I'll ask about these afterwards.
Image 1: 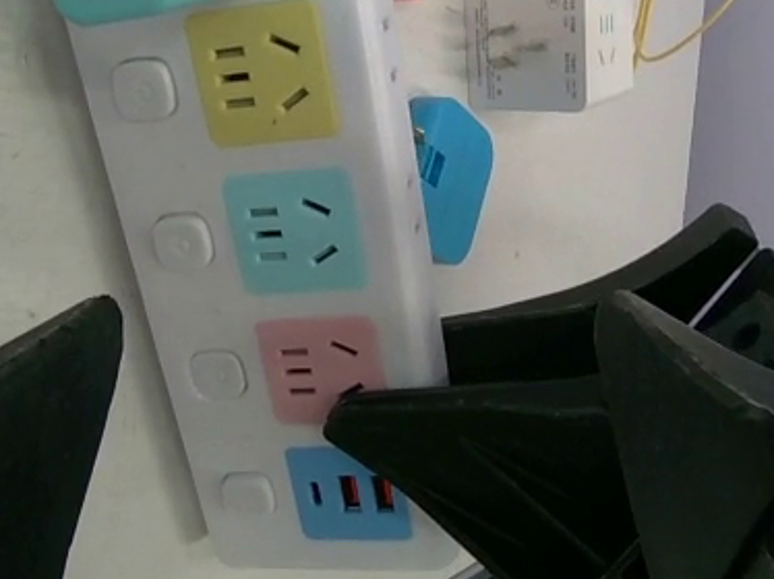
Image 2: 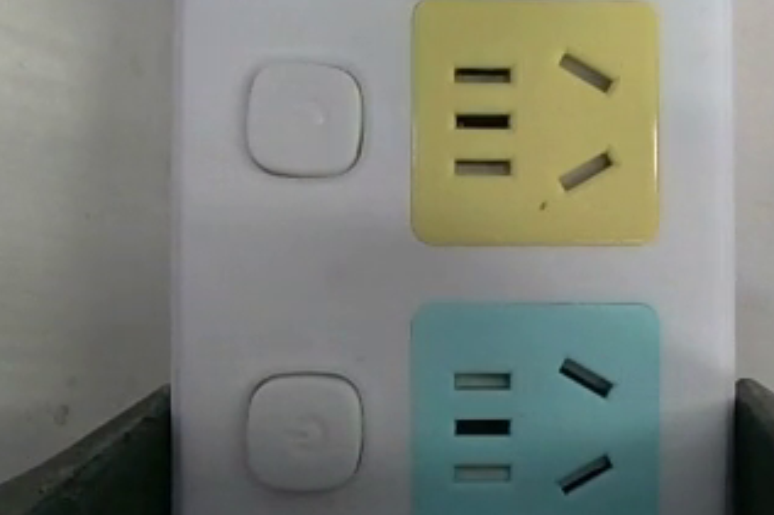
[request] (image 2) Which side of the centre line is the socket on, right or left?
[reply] right
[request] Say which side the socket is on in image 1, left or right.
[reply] left
